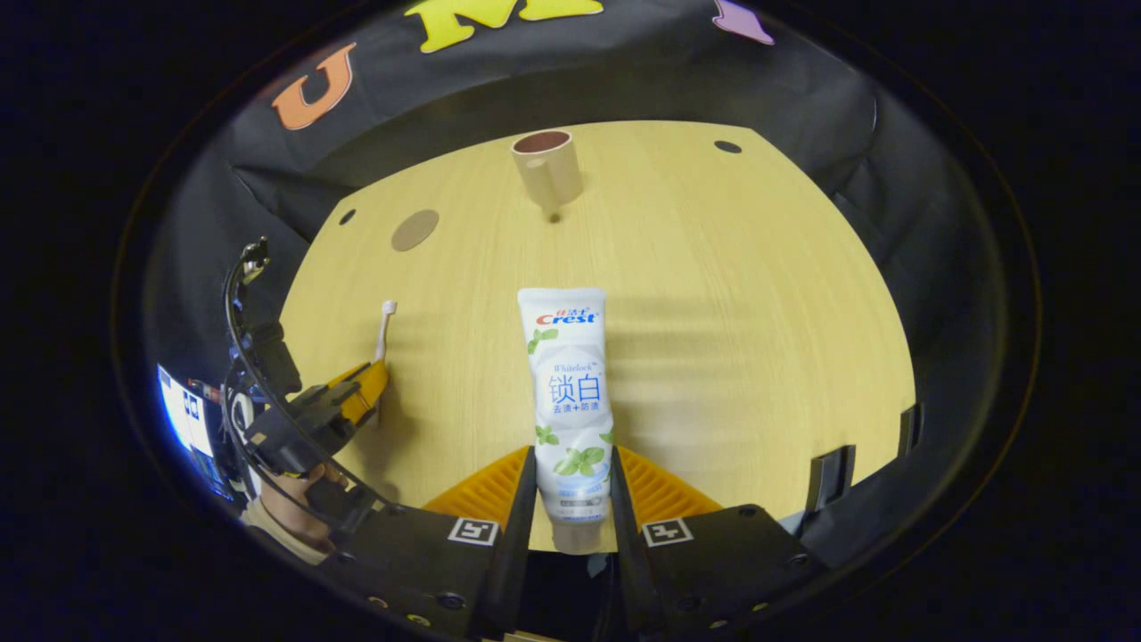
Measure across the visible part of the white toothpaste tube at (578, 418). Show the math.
Actual size ≈ 3.5 cm
Edges: (534, 421), (613, 417)
Size in the image = √((613 - 534)² + (421 - 417)²) = 79 px
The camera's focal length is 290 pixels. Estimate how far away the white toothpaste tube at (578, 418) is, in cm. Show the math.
Distance from the camera = focal length × actual size / size in the image = 290 × 3.5 / 79 = 12.8 cm
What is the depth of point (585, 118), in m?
0.412
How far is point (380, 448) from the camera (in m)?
0.229
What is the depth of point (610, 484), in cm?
11.1
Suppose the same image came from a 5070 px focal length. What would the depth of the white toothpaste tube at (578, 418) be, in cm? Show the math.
Distance from the camera = focal length × actual size / size in the image = 5070 × 3.5 / 79 = 224.6 cm
